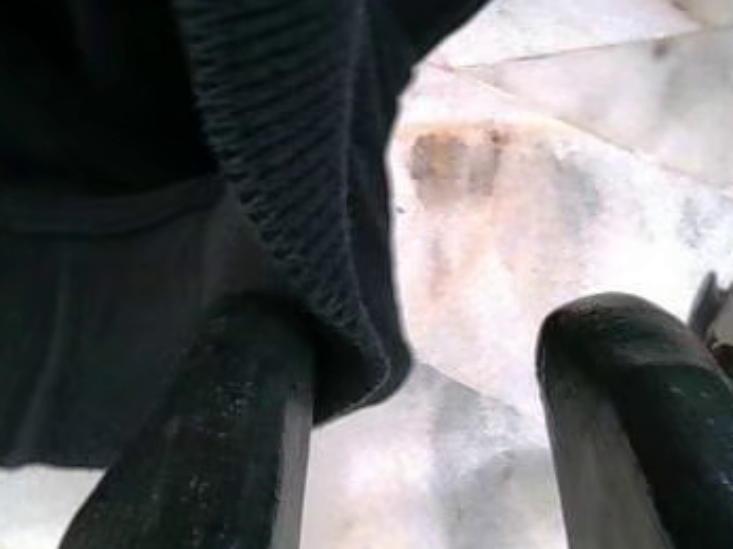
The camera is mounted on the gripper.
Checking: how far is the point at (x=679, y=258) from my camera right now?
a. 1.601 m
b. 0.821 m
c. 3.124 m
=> b
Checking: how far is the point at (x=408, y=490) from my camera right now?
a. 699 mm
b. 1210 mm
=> a
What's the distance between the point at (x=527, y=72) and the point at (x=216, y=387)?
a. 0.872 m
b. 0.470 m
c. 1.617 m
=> a
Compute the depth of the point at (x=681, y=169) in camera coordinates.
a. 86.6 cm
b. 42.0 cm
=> a
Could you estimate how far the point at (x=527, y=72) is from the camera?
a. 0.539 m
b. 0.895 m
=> b
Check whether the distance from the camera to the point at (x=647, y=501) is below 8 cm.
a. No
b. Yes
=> b
